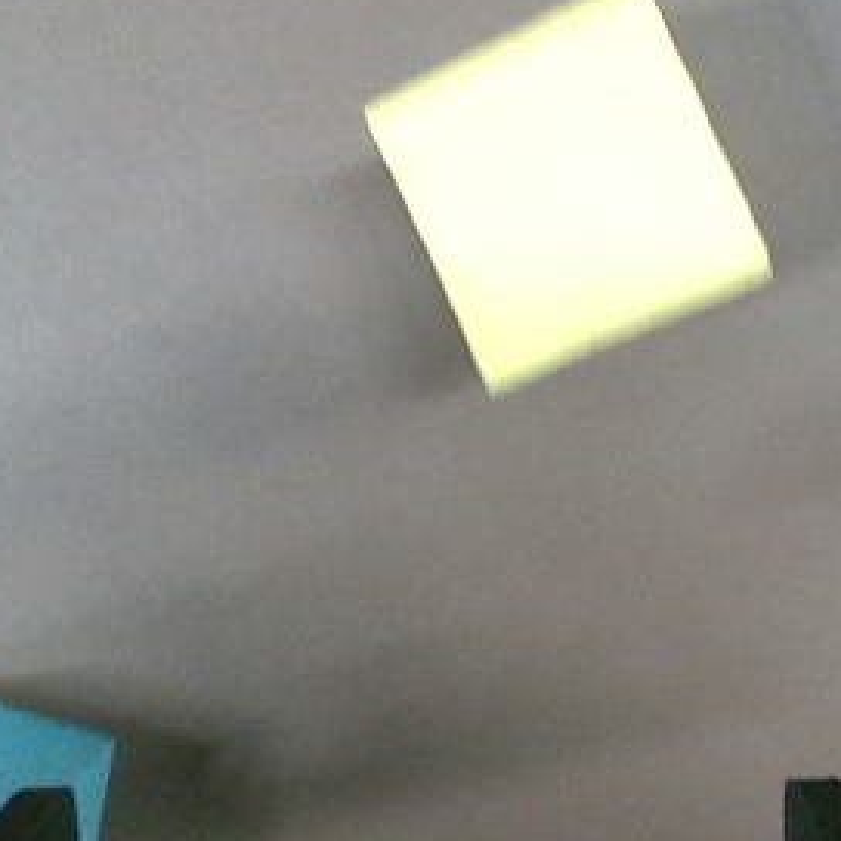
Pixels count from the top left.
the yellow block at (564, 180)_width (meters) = 0.059
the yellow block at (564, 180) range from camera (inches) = 9.1
